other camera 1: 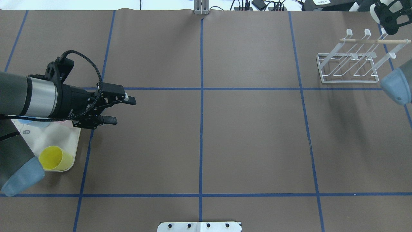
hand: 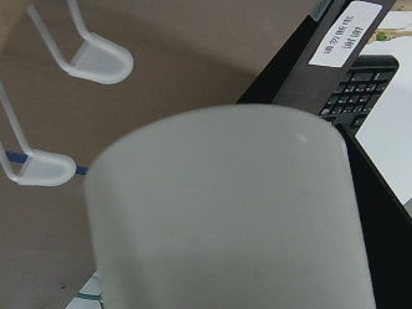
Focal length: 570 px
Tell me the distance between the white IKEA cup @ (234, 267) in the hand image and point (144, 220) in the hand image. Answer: 2.2 centimetres
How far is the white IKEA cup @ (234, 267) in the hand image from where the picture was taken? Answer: 11.6 centimetres
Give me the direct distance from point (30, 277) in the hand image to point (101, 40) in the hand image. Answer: 44.8 centimetres
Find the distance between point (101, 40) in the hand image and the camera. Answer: 22.5 centimetres
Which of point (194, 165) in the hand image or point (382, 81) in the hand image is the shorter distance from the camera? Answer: point (194, 165) in the hand image
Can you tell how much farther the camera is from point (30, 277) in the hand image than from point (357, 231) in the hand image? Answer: 47.3 centimetres
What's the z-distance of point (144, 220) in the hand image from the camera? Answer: 12.4 centimetres
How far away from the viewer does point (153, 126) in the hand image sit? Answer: 12.9 centimetres
